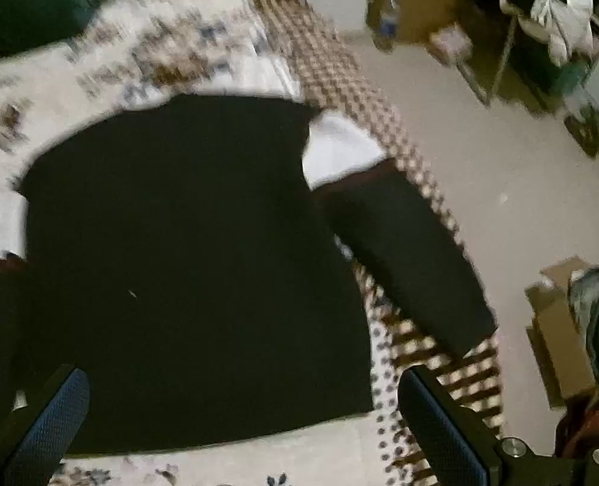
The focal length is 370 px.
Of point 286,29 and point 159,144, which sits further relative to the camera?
point 286,29

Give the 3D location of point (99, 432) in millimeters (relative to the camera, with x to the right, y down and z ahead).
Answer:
(-297, 289, 447)

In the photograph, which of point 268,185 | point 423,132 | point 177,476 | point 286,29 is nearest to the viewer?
point 177,476

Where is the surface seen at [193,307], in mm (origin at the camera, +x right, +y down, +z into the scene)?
(-159, 98, 534)

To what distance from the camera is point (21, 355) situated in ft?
1.538

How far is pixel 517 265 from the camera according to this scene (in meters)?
1.248

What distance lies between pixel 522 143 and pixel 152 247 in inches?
70.54

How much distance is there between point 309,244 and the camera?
1.972ft

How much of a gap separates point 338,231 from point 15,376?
0.613 meters

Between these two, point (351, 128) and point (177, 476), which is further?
point (351, 128)

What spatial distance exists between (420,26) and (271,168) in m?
1.716

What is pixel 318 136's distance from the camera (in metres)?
0.704

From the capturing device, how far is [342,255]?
60.6 cm

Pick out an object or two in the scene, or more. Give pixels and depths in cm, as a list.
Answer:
- checked sheet (341, 71): 83.2 cm
- black sweater (185, 261): 56.3 cm
- dark green quilt (5, 5): 72.3 cm

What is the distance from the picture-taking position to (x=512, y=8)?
1228 millimetres

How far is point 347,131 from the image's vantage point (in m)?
0.718

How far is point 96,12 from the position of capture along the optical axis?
939 mm

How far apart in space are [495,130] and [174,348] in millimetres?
1752
